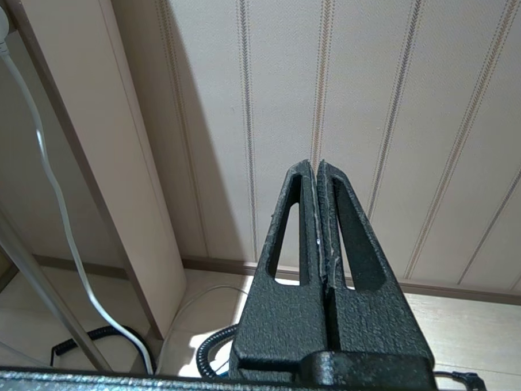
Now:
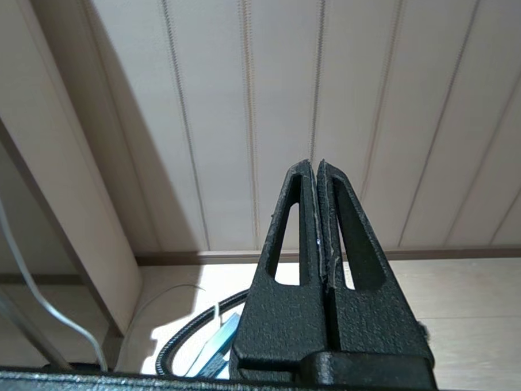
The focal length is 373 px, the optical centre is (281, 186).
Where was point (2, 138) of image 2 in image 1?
[70, 140]
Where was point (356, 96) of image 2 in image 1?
[437, 123]
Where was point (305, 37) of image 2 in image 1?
[389, 55]
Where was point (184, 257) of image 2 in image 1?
[230, 265]
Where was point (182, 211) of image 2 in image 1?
[233, 220]
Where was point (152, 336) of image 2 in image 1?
[190, 343]
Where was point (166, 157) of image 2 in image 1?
[224, 165]
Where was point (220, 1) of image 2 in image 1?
[302, 11]
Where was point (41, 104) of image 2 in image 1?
[109, 106]
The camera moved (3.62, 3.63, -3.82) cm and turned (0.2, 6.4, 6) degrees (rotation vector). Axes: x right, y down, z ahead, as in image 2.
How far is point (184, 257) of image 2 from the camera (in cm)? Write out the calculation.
In image 1: (230, 265)
Lens distortion: small
With the camera's turn undone = (230, 265) rotated by (-0.2, -6.4, -6) degrees = (196, 275)
Parallax in y = 275 - 257 = 18 px
Pixels from centre = 275 - 186 = 89 px
Depth = (focal length · move down - pixels from centre · move ahead) / parallax = (373 · 3.63 - 89 · (-3.82)) / 18 = (1353.99 - (-339.98)) / 18 = 1693.97 / 18 = 94.1 cm
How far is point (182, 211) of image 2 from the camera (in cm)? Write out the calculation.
In image 1: (233, 220)
Lens distortion: small
With the camera's turn undone = (233, 220) rotated by (-0.2, -6.4, -6) degrees = (194, 229)
Parallax in y = 229 - 211 = 18 px
Pixels from centre = 229 - 186 = 43 px
Depth = (focal length · move down - pixels from centre · move ahead) / parallax = (373 · 3.63 - 43 · (-3.82)) / 18 = (1353.99 - (-164.26)) / 18 = 1518.25 / 18 = 84.3 cm
